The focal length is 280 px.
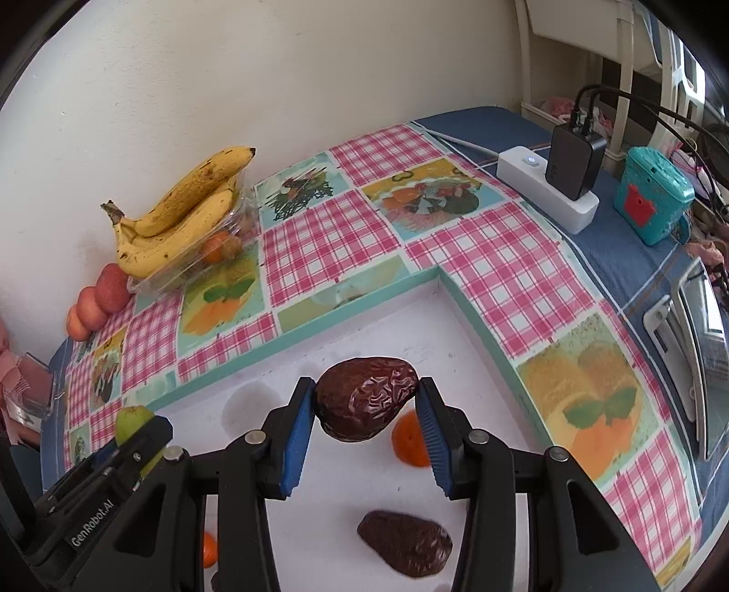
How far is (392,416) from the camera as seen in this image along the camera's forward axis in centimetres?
10.6

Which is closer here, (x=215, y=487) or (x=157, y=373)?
(x=215, y=487)

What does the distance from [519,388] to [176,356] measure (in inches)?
11.74

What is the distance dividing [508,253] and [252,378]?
0.756 ft

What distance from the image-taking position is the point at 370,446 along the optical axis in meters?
0.164

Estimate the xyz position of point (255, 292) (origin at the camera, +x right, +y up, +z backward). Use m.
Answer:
(-0.101, 0.020, -0.248)

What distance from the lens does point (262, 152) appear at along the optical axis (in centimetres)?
33.8

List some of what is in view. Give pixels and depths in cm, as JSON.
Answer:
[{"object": "dark red wrinkled date", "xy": [367, 402], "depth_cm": 9.9}, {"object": "mandarin", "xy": [408, 439], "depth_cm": 13.6}]

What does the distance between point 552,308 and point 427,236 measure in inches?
4.72

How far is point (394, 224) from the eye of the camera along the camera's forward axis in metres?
0.243

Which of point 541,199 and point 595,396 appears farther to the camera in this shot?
point 541,199

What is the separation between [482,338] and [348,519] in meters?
0.145

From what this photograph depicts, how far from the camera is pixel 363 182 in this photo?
0.997ft

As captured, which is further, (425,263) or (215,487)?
(425,263)

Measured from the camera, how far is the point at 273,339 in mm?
188

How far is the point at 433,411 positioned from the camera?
0.087 m

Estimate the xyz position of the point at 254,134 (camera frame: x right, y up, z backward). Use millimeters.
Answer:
(-153, 251, -312)

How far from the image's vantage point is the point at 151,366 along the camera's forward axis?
245 mm
